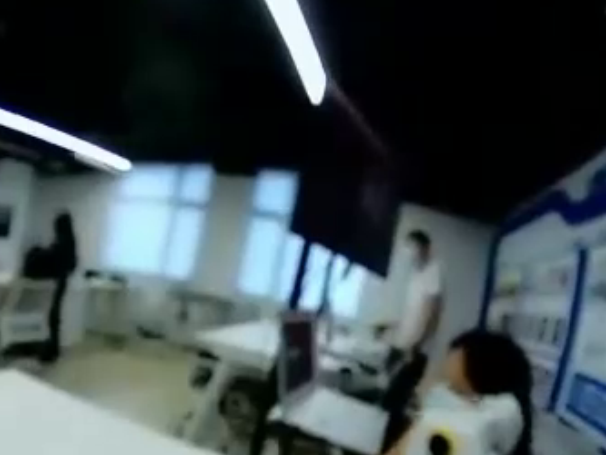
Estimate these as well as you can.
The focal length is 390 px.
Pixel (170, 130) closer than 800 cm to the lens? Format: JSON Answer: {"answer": true}
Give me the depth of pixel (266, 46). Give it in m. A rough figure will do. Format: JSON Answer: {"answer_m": 2.80}
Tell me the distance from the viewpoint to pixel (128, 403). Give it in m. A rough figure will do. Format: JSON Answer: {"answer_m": 2.41}
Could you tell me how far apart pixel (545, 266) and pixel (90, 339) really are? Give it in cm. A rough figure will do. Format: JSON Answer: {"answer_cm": 478}
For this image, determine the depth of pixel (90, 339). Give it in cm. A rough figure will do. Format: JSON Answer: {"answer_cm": 390}
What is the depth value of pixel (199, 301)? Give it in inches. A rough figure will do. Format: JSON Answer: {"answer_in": 170}
